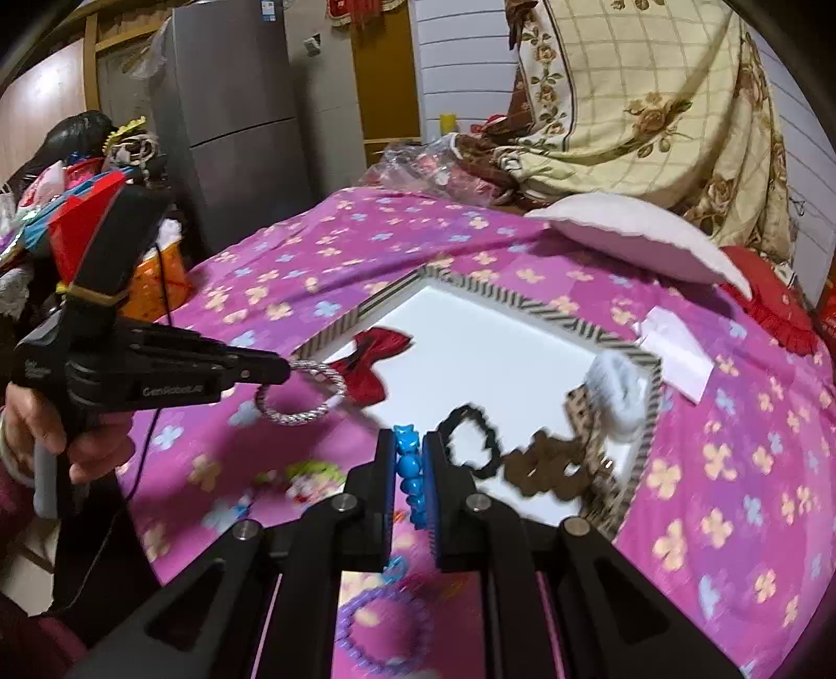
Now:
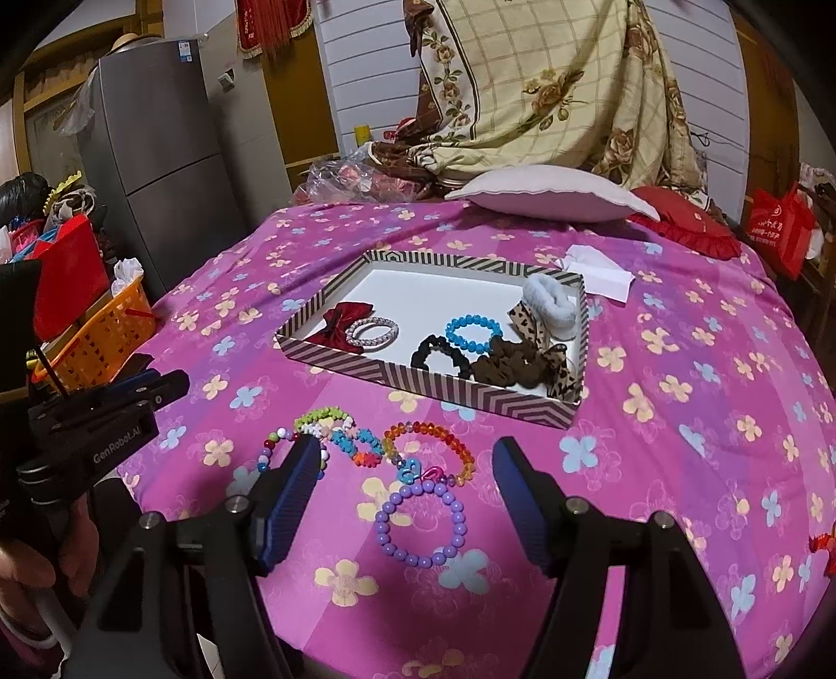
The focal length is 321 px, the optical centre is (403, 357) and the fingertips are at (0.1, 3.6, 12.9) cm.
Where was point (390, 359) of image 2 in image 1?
[413, 419]
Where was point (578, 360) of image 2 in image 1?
[628, 473]
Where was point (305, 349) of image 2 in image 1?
[319, 382]
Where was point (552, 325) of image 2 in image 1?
[613, 425]
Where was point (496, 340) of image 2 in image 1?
[541, 436]
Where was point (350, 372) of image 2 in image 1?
[363, 423]
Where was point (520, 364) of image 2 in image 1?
[560, 473]
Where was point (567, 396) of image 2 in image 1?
[601, 520]
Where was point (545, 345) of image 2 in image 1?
[596, 451]
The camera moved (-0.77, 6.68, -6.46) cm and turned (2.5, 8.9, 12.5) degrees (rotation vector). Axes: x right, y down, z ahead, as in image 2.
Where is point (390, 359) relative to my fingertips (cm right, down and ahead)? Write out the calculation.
Same point in image 1: (413, 419)
Lens distortion: small
Corrected for the turn = (413, 419) rotated by (-2.5, -8.9, -12.5) degrees = (378, 436)
Disparity in y = 436 - 359 = 77 px
Pixels from centre = 436 - 357 = 79 px
Depth = (focal length * move down - pixels from centre * move ahead) / disparity = (321 * 6.68 - 79 * (-6.46)) / 77 = (2144.28 - (-510.34)) / 77 = 2654.62 / 77 = 34.5 cm
Right of the camera = (x - centre x) * depth / focal length = (390 - 403) * 34.5 / 321 = -1.4 cm
Down from the camera = (y - centre y) * depth / focal length = (359 - 357) * 34.5 / 321 = 0.2 cm
From the fingertips = (right, down, depth) - fingertips = (-1.4, 0.2, 34.5) - (0.1, 3.6, 12.9) = (-1.5, -3.4, 21.6) cm
Between the fingers? no
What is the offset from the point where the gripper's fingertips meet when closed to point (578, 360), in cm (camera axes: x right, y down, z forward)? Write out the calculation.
Same point in image 1: (628, 473)
Lens distortion: too large to triangulate
Estimated depth ~ 28.6 cm
Right of the camera ~ 17.5 cm
Down from the camera ~ 0.3 cm
From the fingertips = (right, down, depth) - fingertips = (17.5, 0.3, 28.6) - (0.1, 3.6, 12.9) = (17.4, -3.3, 15.7) cm
Between the fingers? no
